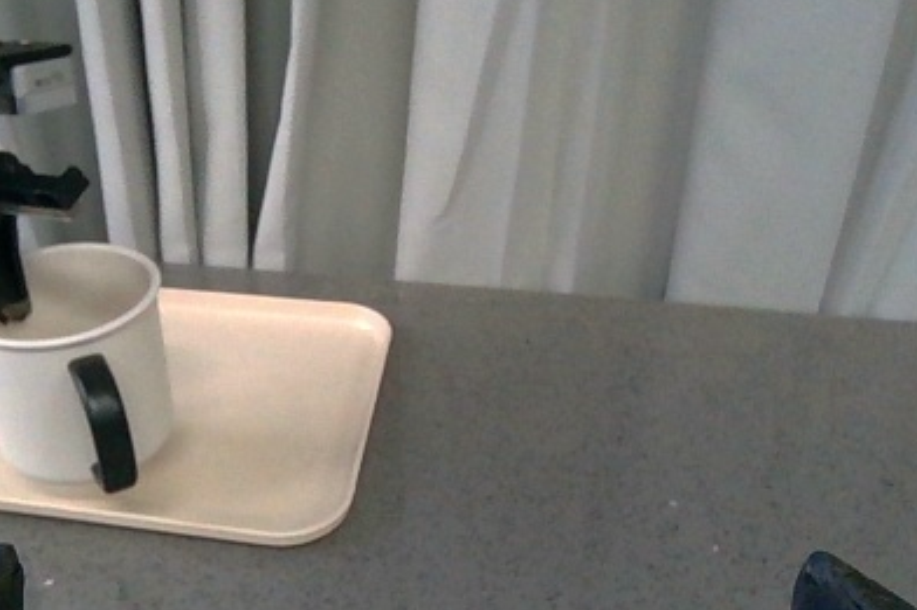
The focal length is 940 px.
> What is the projected distance from the fingertips to the mug along the approach direction, in inches?
About 11.1 inches, forward only.
> Is the mug to the gripper's left or to its right?
Left.
